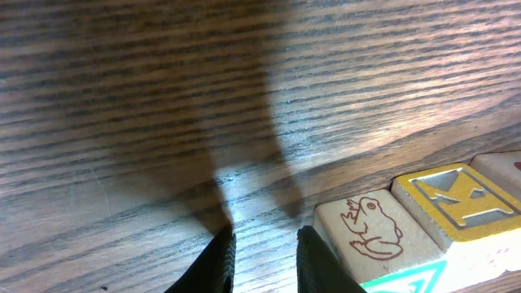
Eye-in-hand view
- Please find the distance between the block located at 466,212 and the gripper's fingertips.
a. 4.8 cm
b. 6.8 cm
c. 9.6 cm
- b
